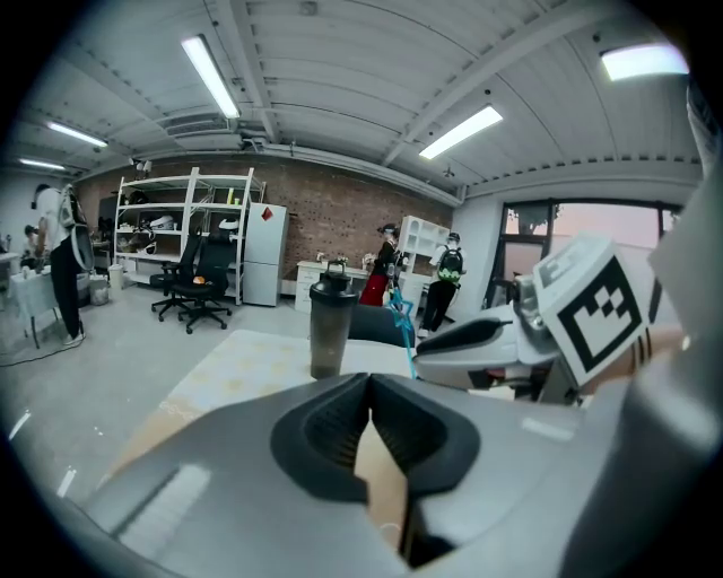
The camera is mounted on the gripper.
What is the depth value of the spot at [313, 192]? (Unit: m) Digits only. 2.677
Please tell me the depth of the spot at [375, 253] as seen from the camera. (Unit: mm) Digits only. 3256
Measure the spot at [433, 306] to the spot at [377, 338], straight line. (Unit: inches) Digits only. 75.5
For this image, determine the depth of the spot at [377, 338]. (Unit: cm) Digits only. 84.6
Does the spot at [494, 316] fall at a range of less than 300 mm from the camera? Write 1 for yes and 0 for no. 1
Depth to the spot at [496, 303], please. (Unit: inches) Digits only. 107.4
